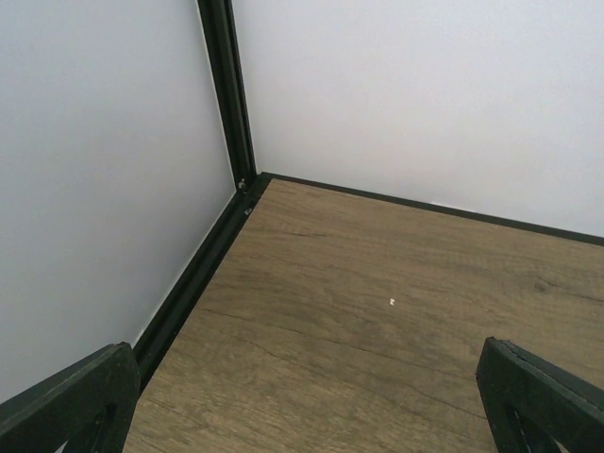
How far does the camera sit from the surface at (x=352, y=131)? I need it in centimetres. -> 51.1 centimetres
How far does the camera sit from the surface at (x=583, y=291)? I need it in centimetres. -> 42.6 centimetres
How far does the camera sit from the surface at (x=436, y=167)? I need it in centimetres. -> 50.7 centimetres
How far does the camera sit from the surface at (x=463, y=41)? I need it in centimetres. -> 39.0 centimetres
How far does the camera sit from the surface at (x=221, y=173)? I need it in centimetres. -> 56.7 centimetres
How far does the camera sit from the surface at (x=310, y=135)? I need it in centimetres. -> 53.7 centimetres
